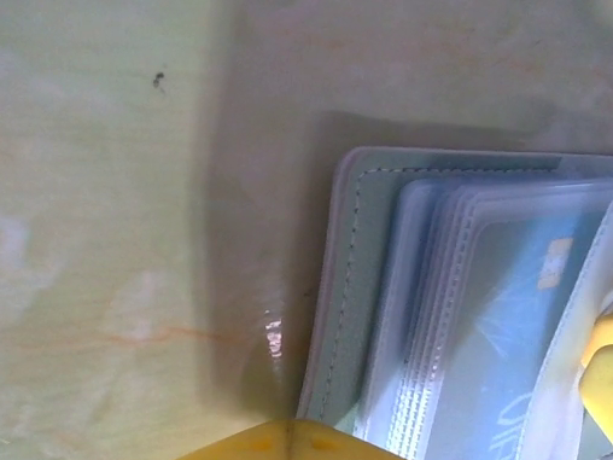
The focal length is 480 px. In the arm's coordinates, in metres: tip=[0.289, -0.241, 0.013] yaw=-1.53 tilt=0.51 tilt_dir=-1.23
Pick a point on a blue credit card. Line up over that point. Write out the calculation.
Blue credit card: pixel (521, 273)
Spot straight below the gripper: (290, 415)
Gap right in the image ≈ 0.045 m
Gap up in the image ≈ 0.027 m
Image right, in the arm's axes = (cos(yaw), sin(yaw)) = (cos(-1.53), sin(-1.53)) = (0.041, -0.999)
Image up, in the arm's axes = (-sin(yaw), cos(yaw)) = (0.999, 0.041)
Move = gap right × image right + gap up × image up = 0.045 × (0.041, -0.999) + 0.027 × (0.999, 0.041) = (0.029, -0.044) m
New position = tip + move = (0.289, -0.241) + (0.029, -0.044) = (0.318, -0.285) m
Distance to move = √(0.029² + (-0.044)²) = 0.053 m
Lined up already (within 0.02 m)? 0.053 ≥ 0.02, so no
